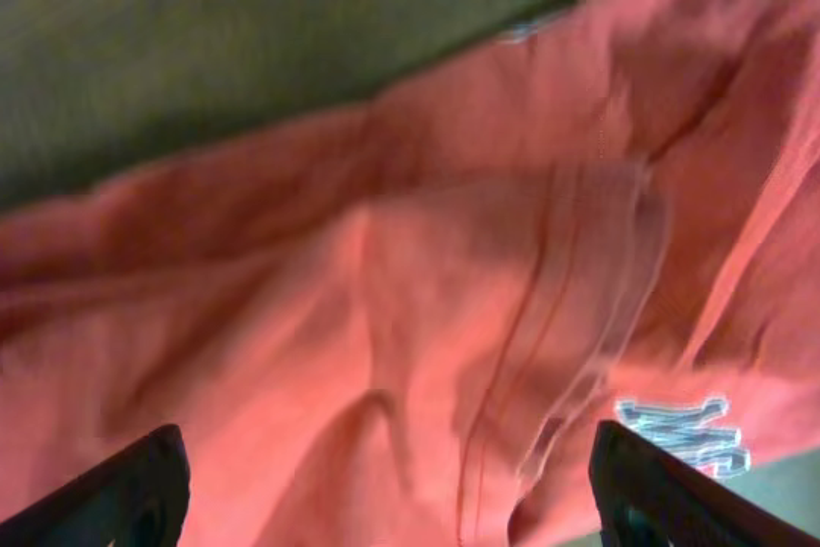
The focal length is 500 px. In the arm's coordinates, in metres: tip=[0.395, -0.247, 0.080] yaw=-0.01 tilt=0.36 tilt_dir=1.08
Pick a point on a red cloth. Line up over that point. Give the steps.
Red cloth: at (353, 290)
Where the gripper would land: (353, 348)
Offset right in the picture ≈ 0.000 m
Offset up in the picture ≈ 0.019 m
Picture right, in the arm's axes = (cos(yaw), sin(yaw)) = (cos(-0.01), sin(-0.01)) = (1.000, -0.010)
Picture up, in the arm's axes = (-sin(yaw), cos(yaw)) = (0.010, 1.000)
Move = offset right * picture right + offset up * picture up = 0.000 * (1.000, -0.010) + 0.019 * (0.010, 1.000) = (0.000, 0.019) m
Target = tip + move = (0.395, -0.247) + (0.000, 0.019) = (0.395, -0.228) m
Length of the move = sqrt(0.000^2 + 0.019^2) = 0.019 m
Lined up before moving (within 0.02 m)? 0.019 < 0.02, so yes
